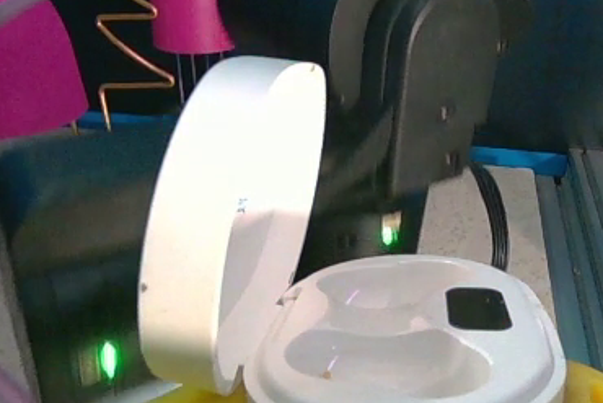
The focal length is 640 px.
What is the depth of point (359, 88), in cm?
15.9
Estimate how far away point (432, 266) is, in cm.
9.3
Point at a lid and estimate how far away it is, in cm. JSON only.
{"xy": [232, 199], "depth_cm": 6.4}
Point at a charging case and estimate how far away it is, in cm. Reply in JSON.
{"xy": [403, 377], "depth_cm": 7.1}
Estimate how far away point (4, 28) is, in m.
0.37
